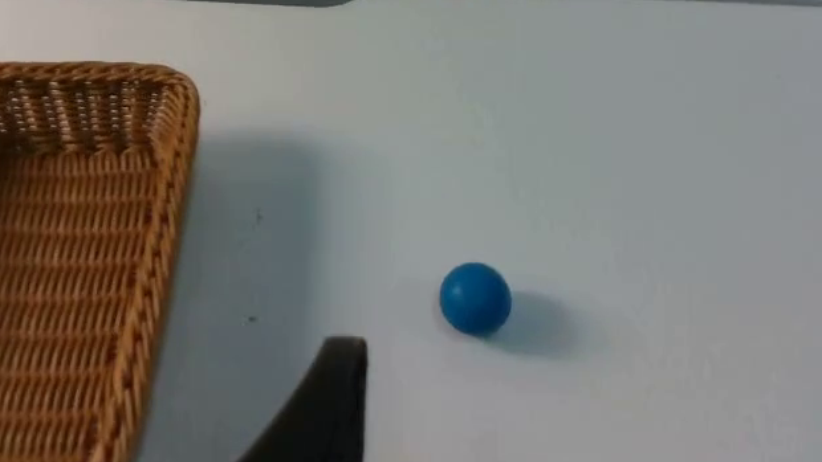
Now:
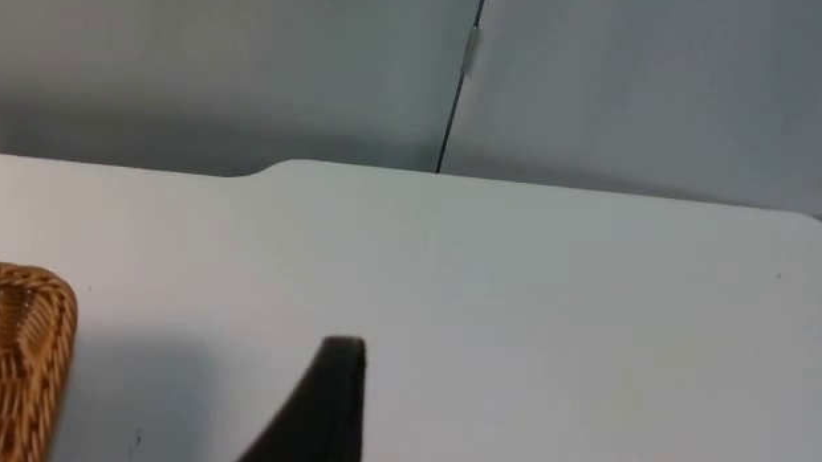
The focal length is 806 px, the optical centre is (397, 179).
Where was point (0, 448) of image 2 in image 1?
[140, 220]
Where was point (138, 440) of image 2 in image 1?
[260, 217]
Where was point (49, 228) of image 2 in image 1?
[164, 54]
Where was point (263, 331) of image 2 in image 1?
[363, 131]
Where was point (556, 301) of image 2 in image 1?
[642, 97]
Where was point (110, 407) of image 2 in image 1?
[233, 192]
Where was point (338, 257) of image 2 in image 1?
[428, 69]
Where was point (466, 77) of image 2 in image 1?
out of view
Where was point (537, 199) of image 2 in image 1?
[621, 11]
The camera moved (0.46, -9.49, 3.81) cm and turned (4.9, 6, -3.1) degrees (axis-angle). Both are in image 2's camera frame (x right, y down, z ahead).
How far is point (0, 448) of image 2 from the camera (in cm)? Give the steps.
In image 1: (140, 220)
Lens distortion: small
With the camera's turn undone = (140, 220) rotated by (-4.9, -6, 3.1) degrees = (37, 276)
Shift in y = 276 - 448 = -172 px
Pixels from centre = 276 - 179 = 97 px
Depth = (focal length * move down - pixels from centre * move ahead) / shift = (806 * (-9.49) - 97 * 3.81) / (-172) = (-7648.94 - 369.57) / (-172) = -8018.51 / (-172) = 46.6 cm
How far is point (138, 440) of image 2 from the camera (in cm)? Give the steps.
In image 1: (260, 217)
Lens distortion: small
With the camera's turn undone = (260, 217) rotated by (-4.9, -6, 3.1) degrees = (166, 278)
Shift in y = 278 - 440 = -162 px
Pixels from centre = 278 - 179 = 99 px
Depth = (focal length * move down - pixels from centre * move ahead) / shift = (806 * (-9.49) - 99 * 3.81) / (-162) = (-7648.94 - 377.19) / (-162) = -8026.13 / (-162) = 49.5 cm
